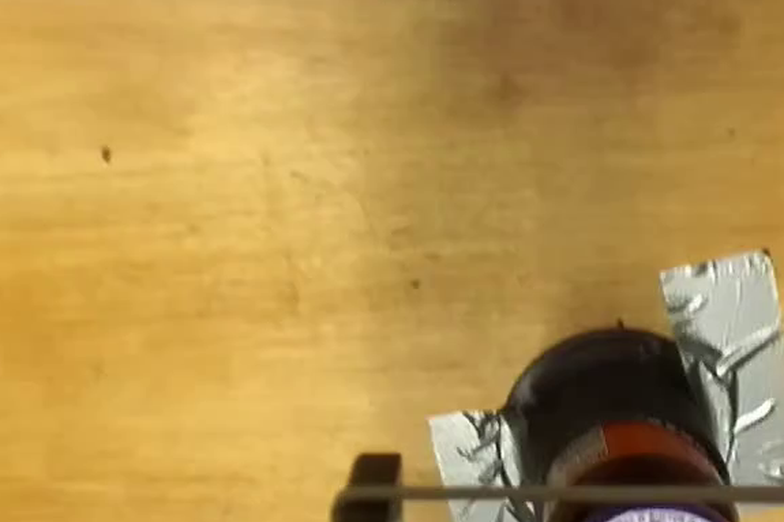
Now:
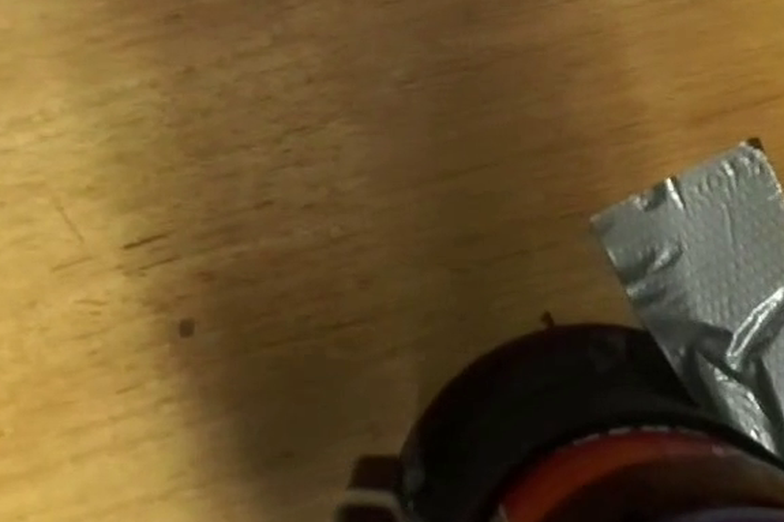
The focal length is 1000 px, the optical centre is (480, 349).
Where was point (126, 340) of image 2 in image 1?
[380, 282]
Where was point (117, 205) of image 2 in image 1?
[394, 208]
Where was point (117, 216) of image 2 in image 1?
[392, 214]
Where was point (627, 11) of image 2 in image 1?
[712, 162]
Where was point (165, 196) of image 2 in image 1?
[422, 209]
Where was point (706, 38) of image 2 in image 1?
[754, 187]
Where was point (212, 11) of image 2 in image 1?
[473, 112]
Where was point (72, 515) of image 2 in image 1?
[330, 369]
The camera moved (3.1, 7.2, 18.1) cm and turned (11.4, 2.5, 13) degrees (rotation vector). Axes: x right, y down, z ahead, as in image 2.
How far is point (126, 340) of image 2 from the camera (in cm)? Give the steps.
Match in image 1: (380, 282)
Lens distortion: small
With the camera's turn undone = (380, 282) rotated by (-11.4, -2.5, -13) degrees = (345, 510)
Disparity in x = 345 - 126 = 219 px
Pixels from centre = 345 - 480 = -135 px
Depth = (focal length · move right - pixels from centre · move ahead) / disparity = (1000 · 3.1 - (-135) · 18.1) / 219 = (3100 - (-2443.5)) / 219 = 5543.5 / 219 = 25.3 cm
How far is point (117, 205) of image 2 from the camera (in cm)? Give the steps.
Match in image 1: (394, 208)
Lens distortion: small
With the camera's turn undone = (394, 208) rotated by (-11.4, -2.5, -13) degrees = (344, 434)
Disparity in y = 434 - 205 = 229 px
Pixels from centre = 434 - 349 = 85 px
Depth = (focal length · move down - pixels from centre · move ahead) / disparity = (1000 · 7.2 - 85 · 18.1) / 229 = (7200 - 1538.5) / 229 = 5661.5 / 229 = 24.7 cm
